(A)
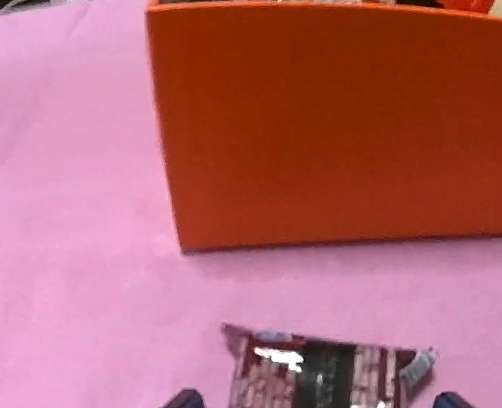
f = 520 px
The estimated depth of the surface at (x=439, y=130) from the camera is 6.7 inches.
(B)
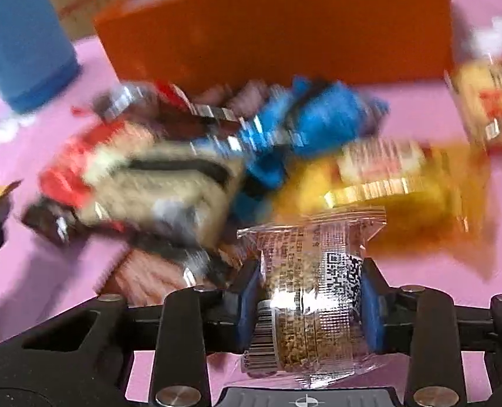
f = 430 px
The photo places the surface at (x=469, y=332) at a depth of 3.2 inches.
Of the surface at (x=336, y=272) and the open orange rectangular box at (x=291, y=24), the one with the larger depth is the open orange rectangular box at (x=291, y=24).
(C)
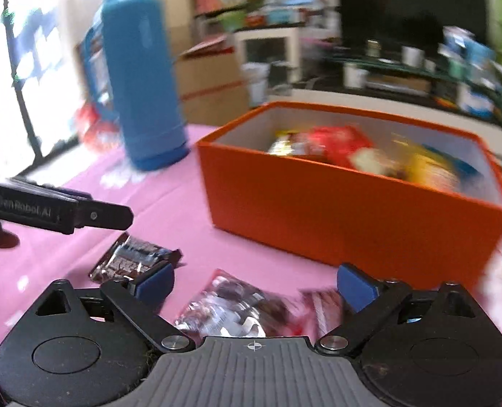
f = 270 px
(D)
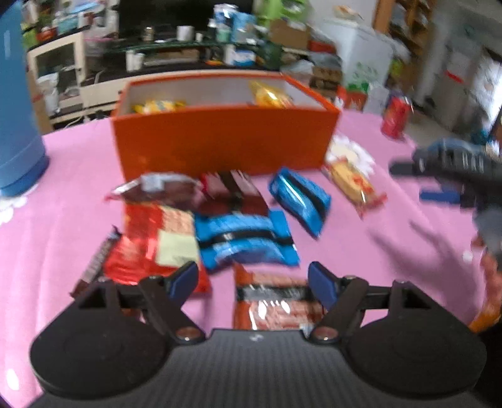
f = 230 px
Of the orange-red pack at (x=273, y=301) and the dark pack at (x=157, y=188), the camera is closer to the orange-red pack.
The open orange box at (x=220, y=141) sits 10.2 inches from the camera.
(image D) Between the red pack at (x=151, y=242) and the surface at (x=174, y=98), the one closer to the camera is the red pack at (x=151, y=242).
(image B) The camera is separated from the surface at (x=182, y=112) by 12.1 inches.
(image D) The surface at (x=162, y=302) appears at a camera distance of 2.9 inches.
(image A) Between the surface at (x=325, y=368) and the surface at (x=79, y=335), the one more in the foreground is the surface at (x=325, y=368).
